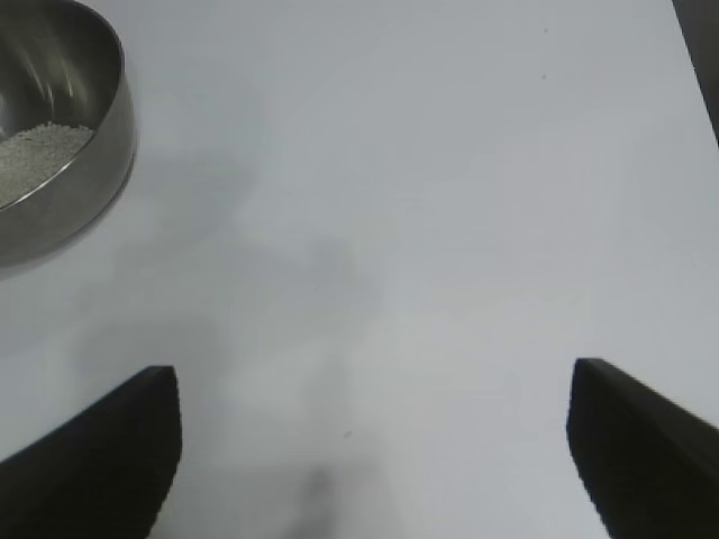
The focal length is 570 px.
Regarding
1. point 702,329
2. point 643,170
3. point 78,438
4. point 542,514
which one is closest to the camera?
point 78,438

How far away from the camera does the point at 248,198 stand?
39.7cm

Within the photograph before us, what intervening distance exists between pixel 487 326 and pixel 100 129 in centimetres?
24.8

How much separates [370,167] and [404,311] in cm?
11.5

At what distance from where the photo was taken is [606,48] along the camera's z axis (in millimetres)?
469

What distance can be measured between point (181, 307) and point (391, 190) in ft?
0.521

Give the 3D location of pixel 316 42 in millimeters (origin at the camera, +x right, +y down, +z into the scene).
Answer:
(-39, -178, 478)

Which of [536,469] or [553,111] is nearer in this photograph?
[536,469]

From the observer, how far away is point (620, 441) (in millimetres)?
101

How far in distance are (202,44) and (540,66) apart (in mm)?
274

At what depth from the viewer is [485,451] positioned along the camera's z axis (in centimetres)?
30.7

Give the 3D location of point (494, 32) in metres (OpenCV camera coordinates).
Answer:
(0.109, -0.187, 0.483)

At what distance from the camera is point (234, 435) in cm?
31.4

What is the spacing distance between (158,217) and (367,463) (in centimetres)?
21.3

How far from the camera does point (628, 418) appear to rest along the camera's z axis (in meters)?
0.097

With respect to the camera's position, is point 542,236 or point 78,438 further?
point 542,236

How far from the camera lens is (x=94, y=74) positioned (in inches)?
16.35

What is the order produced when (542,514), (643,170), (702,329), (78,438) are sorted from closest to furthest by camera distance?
1. (78,438)
2. (542,514)
3. (702,329)
4. (643,170)

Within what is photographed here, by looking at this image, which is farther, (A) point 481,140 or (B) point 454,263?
(A) point 481,140

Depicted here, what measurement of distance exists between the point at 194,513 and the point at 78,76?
31.9 cm

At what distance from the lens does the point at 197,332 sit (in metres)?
0.346

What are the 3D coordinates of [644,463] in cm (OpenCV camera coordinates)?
(4.5, 3.3, 9.3)

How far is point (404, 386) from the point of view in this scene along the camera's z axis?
1.072ft
